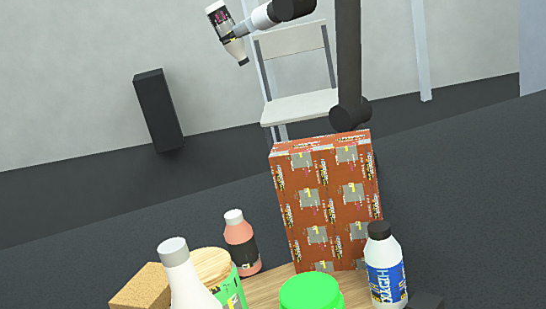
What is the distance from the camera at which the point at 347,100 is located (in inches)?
39.43

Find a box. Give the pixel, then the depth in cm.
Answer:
(143, 295), 75.9 cm

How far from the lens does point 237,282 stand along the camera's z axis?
1.926ft

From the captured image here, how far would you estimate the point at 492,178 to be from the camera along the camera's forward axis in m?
0.926

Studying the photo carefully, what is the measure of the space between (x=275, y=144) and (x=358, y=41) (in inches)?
13.14

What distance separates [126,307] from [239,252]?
199 mm

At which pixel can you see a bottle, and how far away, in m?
(241, 243), 0.780 m

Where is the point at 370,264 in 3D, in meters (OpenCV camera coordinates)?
(0.131, 0.148, 0.638)

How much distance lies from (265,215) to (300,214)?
10.48 inches

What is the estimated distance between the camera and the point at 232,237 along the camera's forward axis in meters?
0.778

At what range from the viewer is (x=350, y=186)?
0.698 meters

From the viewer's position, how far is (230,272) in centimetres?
57.9

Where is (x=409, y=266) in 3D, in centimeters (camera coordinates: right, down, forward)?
(21.1, 17.4, 73.7)

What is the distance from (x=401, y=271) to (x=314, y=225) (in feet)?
0.497

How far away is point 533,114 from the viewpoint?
116.6 centimetres

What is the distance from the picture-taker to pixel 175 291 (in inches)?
19.30
